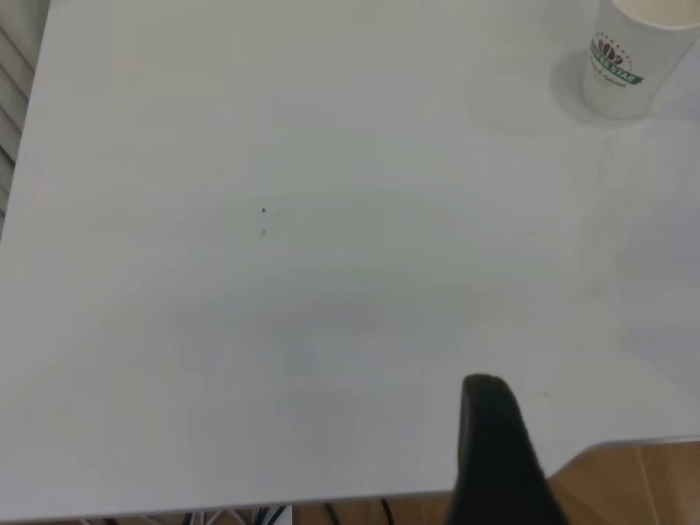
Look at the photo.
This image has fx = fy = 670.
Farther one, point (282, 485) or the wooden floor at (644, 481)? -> Probably the wooden floor at (644, 481).
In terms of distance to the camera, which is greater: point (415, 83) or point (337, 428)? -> Point (415, 83), by depth.
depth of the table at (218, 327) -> Estimated at 520 mm.
